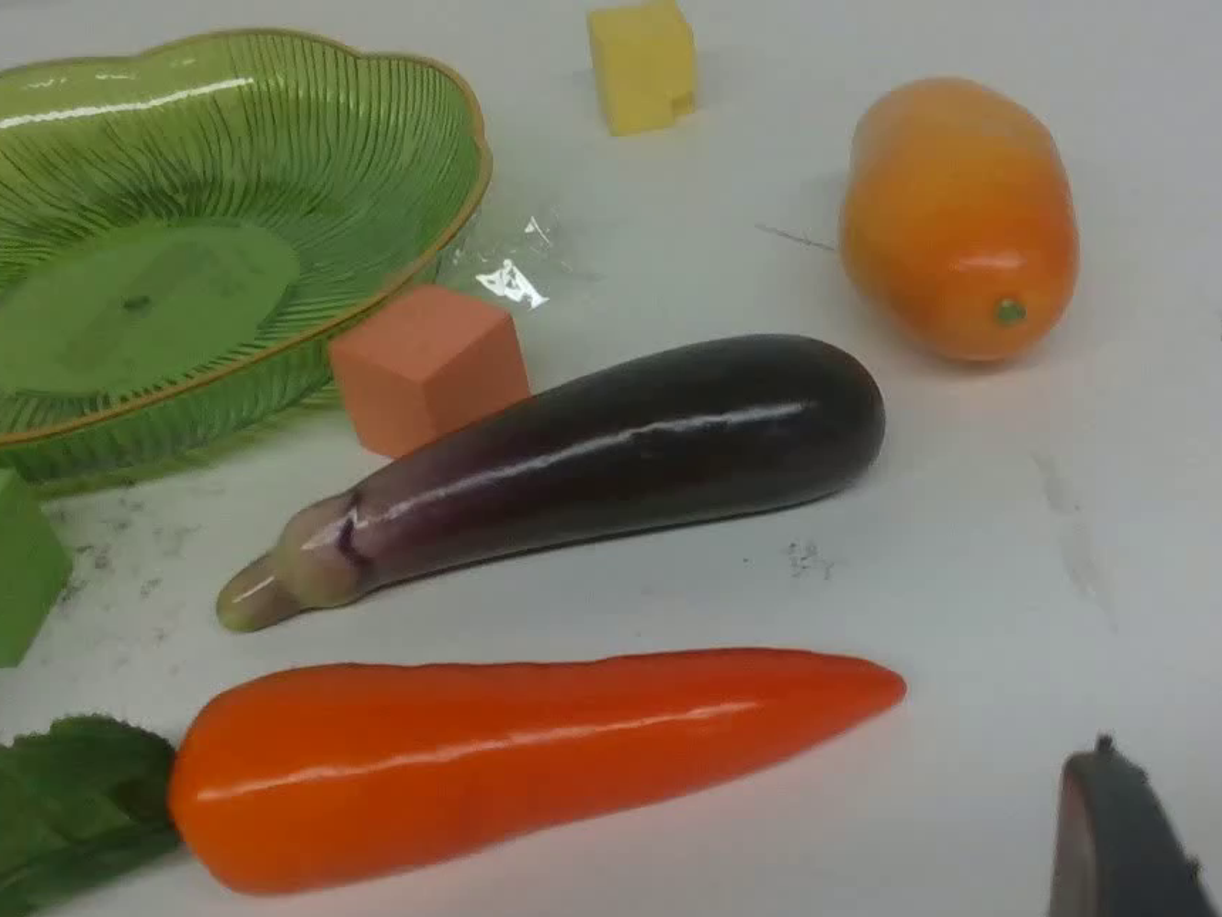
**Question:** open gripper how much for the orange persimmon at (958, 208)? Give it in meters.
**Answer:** 0.066

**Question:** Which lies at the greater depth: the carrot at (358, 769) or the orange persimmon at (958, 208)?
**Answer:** orange persimmon

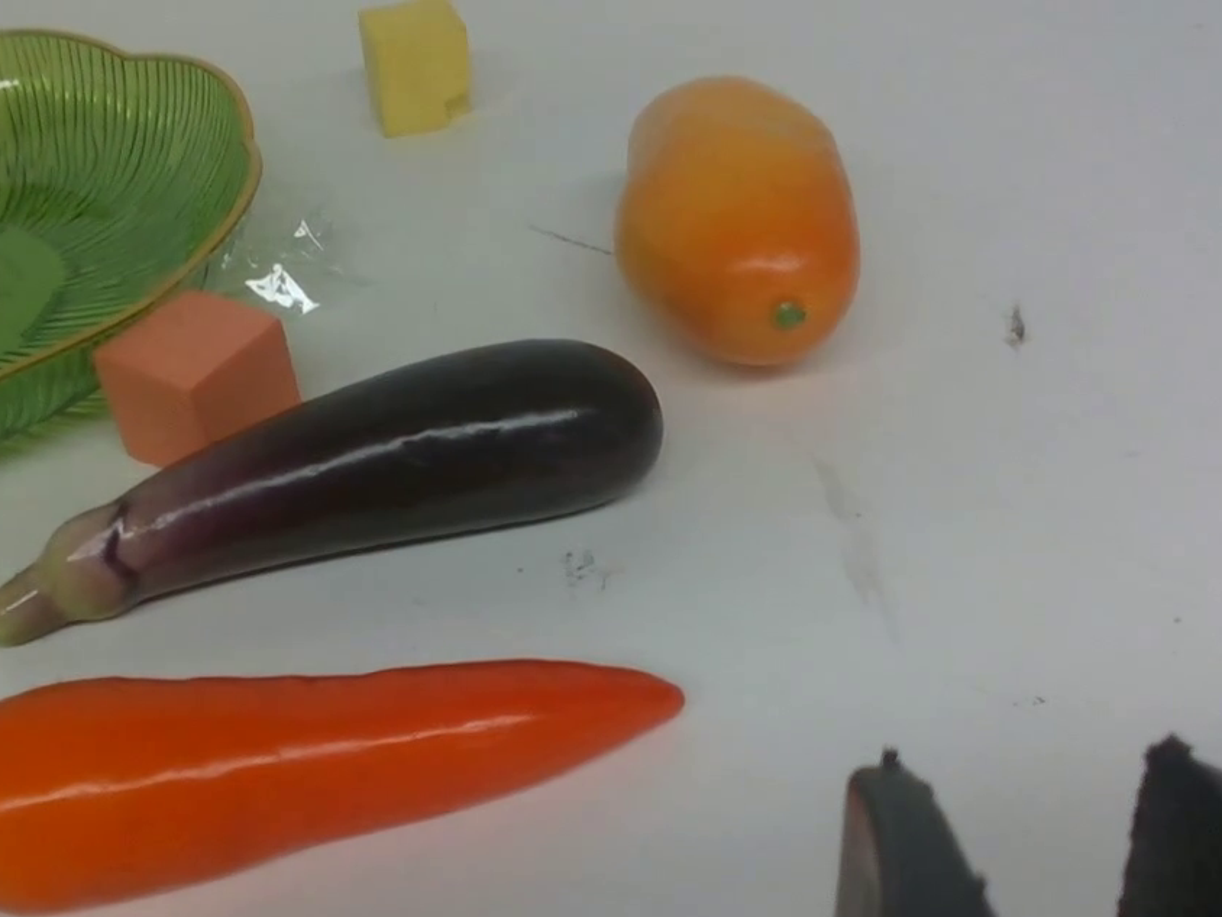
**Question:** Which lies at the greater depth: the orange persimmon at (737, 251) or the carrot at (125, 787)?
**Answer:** orange persimmon

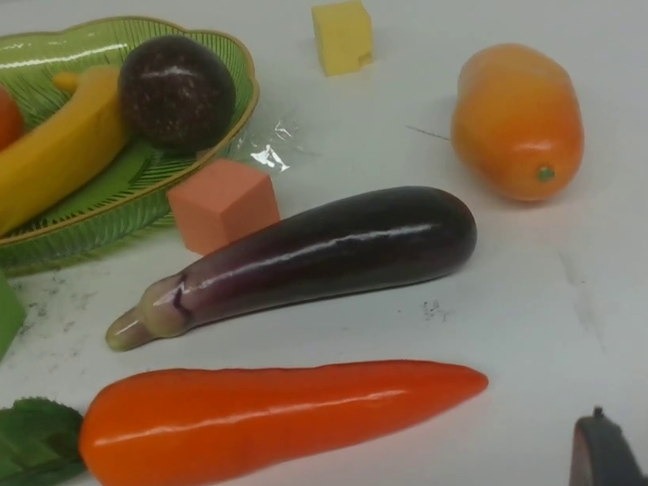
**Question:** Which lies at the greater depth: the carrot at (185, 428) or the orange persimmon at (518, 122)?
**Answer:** orange persimmon

